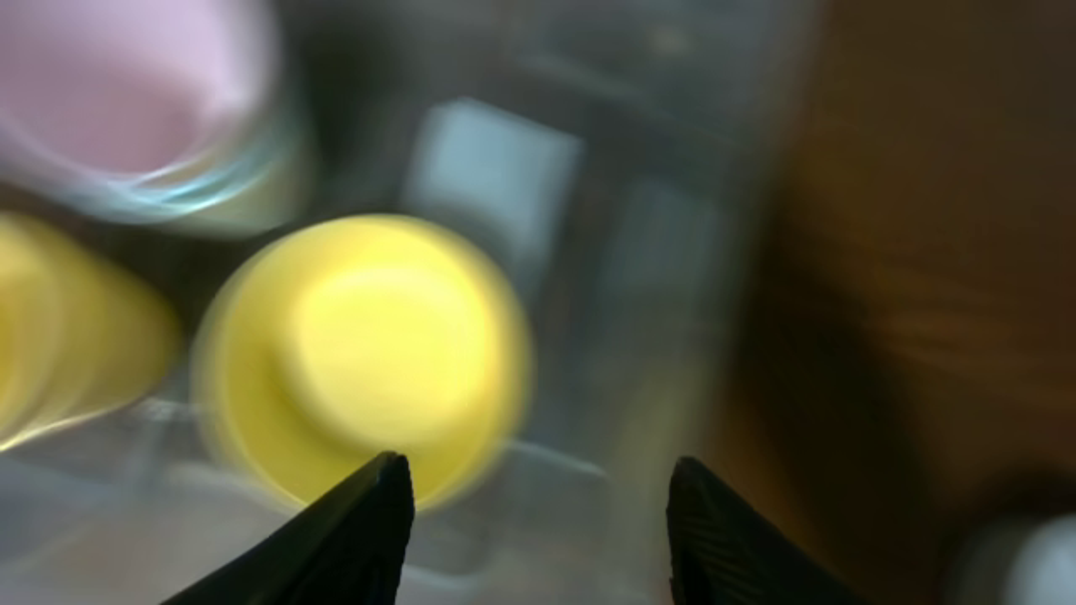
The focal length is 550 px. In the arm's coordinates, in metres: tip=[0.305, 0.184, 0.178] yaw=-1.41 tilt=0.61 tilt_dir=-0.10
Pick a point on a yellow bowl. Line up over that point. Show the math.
Yellow bowl: at (363, 352)
Spot straight below the gripper: (468, 427)
Gap right in the picture: about -0.051 m
Gap up in the picture: about 0.036 m
Picture right, in the arm's axes = (cos(yaw), sin(yaw)) = (cos(-1.41), sin(-1.41)) = (0.160, -0.987)
Picture up, in the arm's axes = (-sin(yaw), cos(yaw)) = (0.987, 0.160)
Move = gap right * picture right + gap up * picture up = -0.051 * (0.160, -0.987) + 0.036 * (0.987, 0.160) = (0.027, 0.056) m
New position = tip + move = (0.305, 0.184) + (0.027, 0.056) = (0.332, 0.240) m
Length of the move = sqrt(0.027^2 + 0.056^2) = 0.062 m
Lined up before the move (within 0.02 m)? 0.062 >= 0.02, so no
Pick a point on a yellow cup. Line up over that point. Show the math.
Yellow cup: at (88, 326)
Spot straight below the gripper: (468, 427)
Gap right in the picture: about -0.122 m
Gap up in the picture: about 0.036 m
Picture right, in the arm's axes = (cos(yaw), sin(yaw)) = (cos(-1.41), sin(-1.41)) = (0.160, -0.987)
Picture up, in the arm's axes = (-sin(yaw), cos(yaw)) = (0.987, 0.160)
Move = gap right * picture right + gap up * picture up = -0.122 * (0.160, -0.987) + 0.036 * (0.987, 0.160) = (0.016, 0.126) m
New position = tip + move = (0.305, 0.184) + (0.016, 0.126) = (0.321, 0.310) m
Length of the move = sqrt(0.016^2 + 0.126^2) = 0.127 m
Lined up before the move (within 0.02 m)? 0.127 >= 0.02, so no
